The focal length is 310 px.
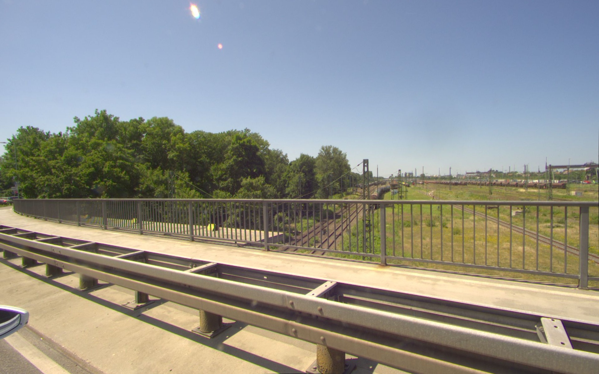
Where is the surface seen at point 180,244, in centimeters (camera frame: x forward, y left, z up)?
(713, 278, -115)

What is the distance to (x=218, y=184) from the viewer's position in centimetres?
6729

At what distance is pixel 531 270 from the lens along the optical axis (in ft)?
103

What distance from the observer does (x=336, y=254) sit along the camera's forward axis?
4048cm

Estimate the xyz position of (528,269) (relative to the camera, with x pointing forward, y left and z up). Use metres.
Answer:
(31.32, -23.41, -7.56)

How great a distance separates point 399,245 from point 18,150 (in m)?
57.5

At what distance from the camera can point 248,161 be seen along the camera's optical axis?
72.8m

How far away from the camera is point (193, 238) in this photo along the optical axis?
7379mm

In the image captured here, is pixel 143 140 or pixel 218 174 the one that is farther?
pixel 143 140

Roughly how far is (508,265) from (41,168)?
60304 millimetres

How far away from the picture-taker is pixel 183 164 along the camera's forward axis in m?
68.2

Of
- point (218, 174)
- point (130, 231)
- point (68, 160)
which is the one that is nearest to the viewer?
point (130, 231)

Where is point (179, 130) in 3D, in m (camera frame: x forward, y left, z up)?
(65.75, 25.89, 12.91)

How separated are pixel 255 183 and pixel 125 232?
42858 mm

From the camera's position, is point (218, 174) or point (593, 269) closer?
point (593, 269)

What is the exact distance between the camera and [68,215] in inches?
487

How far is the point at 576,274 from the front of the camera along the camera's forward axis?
2971 centimetres

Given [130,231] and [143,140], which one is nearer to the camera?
[130,231]

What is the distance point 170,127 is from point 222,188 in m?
17.0

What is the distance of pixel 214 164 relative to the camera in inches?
2859

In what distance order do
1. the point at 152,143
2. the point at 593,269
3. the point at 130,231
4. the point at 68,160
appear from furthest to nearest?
the point at 152,143 > the point at 68,160 > the point at 593,269 > the point at 130,231

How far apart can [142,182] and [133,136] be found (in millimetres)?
19451

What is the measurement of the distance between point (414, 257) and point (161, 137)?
52329 mm
